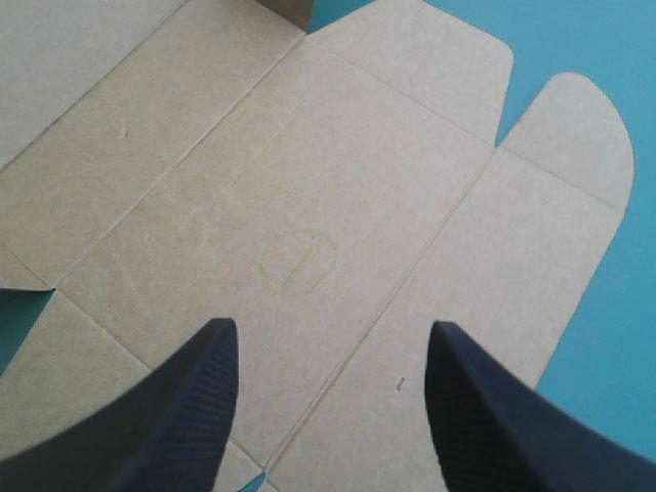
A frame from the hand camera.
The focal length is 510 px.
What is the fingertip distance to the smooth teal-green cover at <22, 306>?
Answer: The smooth teal-green cover at <22, 306> sits 28.6 centimetres from the gripper's fingertips.
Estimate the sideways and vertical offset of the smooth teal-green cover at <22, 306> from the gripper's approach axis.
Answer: The in-plane displacement from the gripper axis to the smooth teal-green cover at <22, 306> amounts to 19.8 centimetres left and 9.4 centimetres down.
